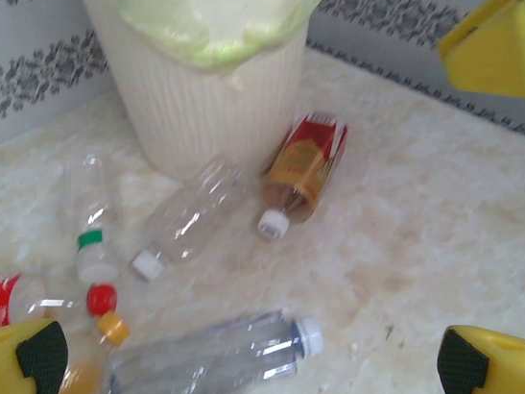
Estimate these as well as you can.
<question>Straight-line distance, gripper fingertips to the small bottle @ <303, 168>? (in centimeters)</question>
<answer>33.9</answer>
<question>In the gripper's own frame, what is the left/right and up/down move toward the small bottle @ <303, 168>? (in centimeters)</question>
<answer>5.8 to the right, 7.8 down</answer>
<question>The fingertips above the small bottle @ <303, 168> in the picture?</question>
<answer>no</answer>
